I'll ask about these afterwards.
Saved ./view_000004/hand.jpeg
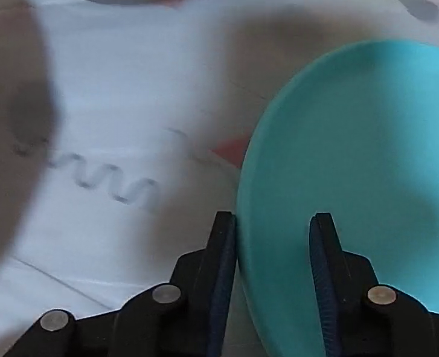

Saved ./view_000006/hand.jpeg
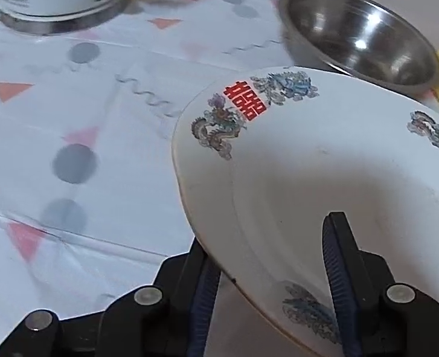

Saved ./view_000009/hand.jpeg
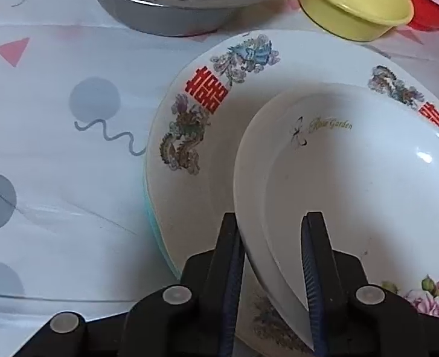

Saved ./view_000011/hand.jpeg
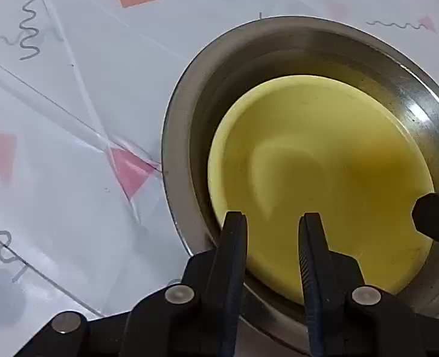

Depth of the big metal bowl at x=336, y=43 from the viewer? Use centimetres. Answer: 19.1 cm.
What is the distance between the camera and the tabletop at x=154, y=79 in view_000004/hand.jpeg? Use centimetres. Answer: 16.3 cm.
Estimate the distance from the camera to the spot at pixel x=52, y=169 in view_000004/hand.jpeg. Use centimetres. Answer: 14.8 cm.
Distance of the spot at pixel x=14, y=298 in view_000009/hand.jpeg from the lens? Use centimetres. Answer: 14.7 cm.
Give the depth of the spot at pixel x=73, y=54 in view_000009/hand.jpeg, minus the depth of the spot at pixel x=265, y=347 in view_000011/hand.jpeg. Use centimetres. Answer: 5.4 cm.
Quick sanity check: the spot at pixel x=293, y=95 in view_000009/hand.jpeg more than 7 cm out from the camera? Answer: Yep.
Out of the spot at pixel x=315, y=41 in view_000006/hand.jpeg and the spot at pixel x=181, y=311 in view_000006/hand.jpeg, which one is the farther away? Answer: The spot at pixel x=315, y=41 in view_000006/hand.jpeg.
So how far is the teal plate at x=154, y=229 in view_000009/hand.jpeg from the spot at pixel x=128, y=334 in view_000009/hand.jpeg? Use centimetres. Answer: 7.8 cm.
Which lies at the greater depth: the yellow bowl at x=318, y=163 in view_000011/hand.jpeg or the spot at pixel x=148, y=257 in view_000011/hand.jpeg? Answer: The yellow bowl at x=318, y=163 in view_000011/hand.jpeg.
